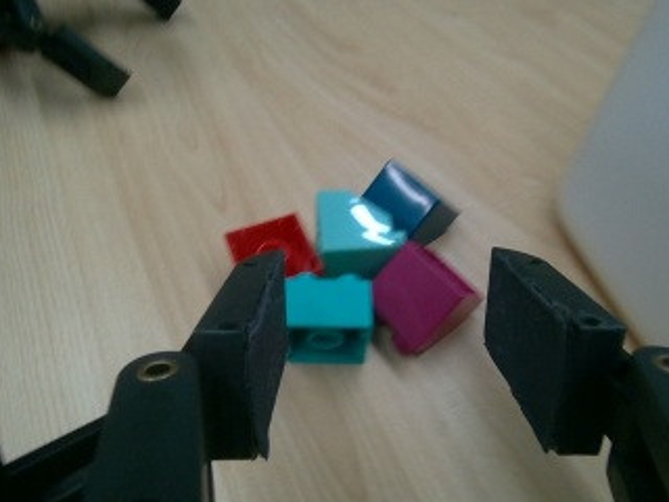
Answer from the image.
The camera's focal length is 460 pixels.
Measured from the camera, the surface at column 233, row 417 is 7.3 centimeters away.
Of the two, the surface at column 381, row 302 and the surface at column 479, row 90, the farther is the surface at column 479, row 90.
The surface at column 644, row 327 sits 17.1 centimeters from the camera.
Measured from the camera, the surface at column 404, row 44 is 31.9 centimeters away.
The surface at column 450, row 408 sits 16.7 centimeters from the camera.
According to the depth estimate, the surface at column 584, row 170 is 18.9 centimeters from the camera.
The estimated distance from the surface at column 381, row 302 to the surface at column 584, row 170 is 10.4 centimeters.
